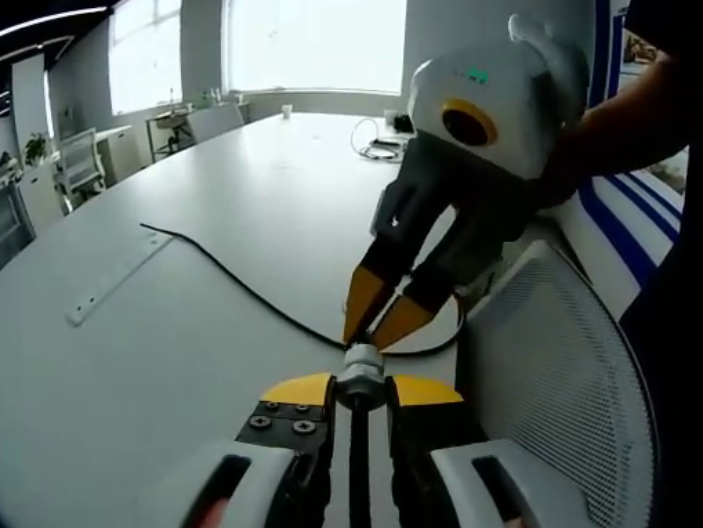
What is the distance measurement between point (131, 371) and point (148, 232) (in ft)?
1.29

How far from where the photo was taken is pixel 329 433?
0.08m

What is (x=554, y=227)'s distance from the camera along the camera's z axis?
2.19 metres

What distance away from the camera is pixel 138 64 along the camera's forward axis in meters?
2.42

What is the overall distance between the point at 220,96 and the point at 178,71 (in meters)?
0.85

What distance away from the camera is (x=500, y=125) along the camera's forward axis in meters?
0.10

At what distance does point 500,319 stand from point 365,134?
4.014 ft

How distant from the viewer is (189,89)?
2.42 meters

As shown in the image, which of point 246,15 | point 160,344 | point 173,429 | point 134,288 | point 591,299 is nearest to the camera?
point 591,299

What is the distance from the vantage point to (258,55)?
2137 mm

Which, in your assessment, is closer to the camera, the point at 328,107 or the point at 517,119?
the point at 517,119

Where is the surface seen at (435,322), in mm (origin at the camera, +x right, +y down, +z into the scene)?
(118, 84, 397)

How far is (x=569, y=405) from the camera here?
18.7cm

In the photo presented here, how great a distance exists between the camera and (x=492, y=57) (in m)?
0.09

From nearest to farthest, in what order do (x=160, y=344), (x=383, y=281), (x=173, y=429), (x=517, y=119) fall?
1. (x=517, y=119)
2. (x=383, y=281)
3. (x=173, y=429)
4. (x=160, y=344)

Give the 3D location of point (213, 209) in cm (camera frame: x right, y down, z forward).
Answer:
(-34.5, -13.1, 66.2)

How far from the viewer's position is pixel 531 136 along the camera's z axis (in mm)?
95

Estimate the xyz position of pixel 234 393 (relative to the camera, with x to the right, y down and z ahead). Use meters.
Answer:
(-0.136, 0.152, 0.298)

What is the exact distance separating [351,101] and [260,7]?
54.10 inches

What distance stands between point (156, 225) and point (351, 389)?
27.12 inches

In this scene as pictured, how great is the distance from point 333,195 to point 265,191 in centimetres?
18.7

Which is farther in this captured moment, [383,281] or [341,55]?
[341,55]

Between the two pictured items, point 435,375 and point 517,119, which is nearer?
point 517,119
